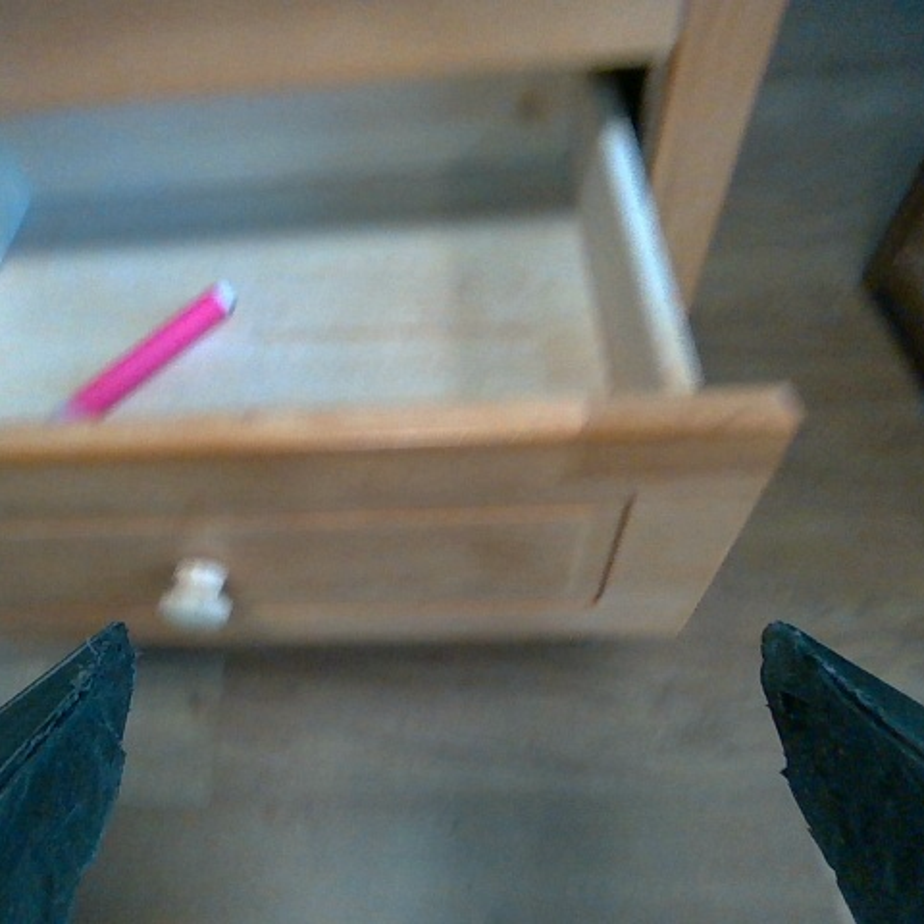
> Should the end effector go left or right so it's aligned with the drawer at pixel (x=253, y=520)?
Left!
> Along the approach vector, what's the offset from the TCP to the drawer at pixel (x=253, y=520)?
Around 12.9 cm forward.
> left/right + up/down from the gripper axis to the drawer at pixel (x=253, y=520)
Move 4.6 cm left and 6.7 cm down.
